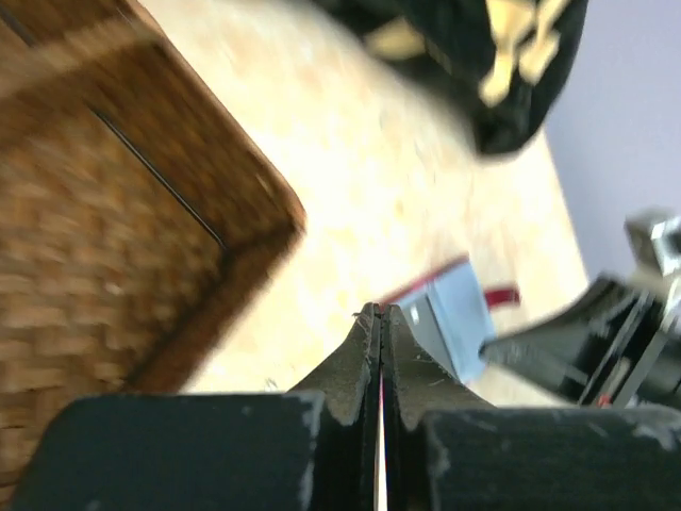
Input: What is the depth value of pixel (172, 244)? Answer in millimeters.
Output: 255 mm or so.
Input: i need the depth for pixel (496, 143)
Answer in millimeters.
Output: I'd estimate 506 mm.
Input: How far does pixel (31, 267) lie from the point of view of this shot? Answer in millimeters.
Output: Close to 211 mm.
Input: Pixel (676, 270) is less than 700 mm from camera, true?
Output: Yes
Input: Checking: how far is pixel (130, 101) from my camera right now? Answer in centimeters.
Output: Roughly 22.6 cm from the viewpoint.
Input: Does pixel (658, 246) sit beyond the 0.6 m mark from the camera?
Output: No
